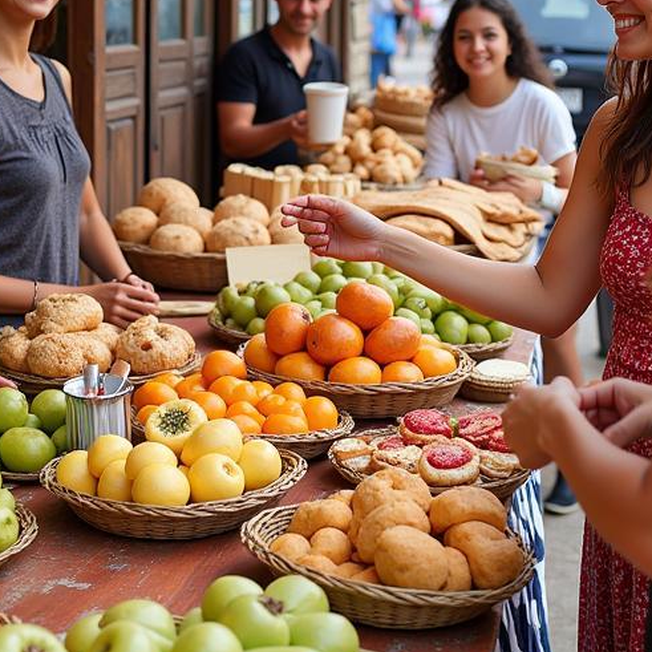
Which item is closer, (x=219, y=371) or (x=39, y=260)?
(x=219, y=371)

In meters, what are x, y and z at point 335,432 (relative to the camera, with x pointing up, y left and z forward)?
(-0.21, -0.02, 2.67)

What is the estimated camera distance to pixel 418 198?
468 cm

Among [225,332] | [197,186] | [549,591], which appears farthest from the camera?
[197,186]

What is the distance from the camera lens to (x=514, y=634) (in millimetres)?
2365

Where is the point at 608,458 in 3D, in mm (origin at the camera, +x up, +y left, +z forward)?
(-148, -314, 1496)

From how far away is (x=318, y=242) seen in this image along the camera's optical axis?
9.41 feet

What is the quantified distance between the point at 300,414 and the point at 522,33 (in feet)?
11.7

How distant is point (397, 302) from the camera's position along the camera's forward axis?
3552mm

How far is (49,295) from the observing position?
3.27m

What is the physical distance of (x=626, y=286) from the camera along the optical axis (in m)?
2.59

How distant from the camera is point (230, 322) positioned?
3.54 m

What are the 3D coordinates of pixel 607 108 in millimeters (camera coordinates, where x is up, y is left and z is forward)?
(455, -585, 2773)

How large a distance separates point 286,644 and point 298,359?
4.80 feet

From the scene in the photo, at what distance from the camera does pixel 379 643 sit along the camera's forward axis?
6.33ft

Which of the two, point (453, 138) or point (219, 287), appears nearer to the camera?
point (219, 287)

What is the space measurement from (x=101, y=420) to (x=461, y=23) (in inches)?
143

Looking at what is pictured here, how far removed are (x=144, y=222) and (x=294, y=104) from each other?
2543mm

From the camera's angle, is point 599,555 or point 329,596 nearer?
point 329,596

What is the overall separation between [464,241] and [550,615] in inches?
58.5

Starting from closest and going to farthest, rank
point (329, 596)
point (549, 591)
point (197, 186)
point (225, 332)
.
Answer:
point (329, 596) < point (225, 332) < point (549, 591) < point (197, 186)

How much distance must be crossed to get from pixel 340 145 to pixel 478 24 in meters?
0.90

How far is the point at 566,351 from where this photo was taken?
5139 mm
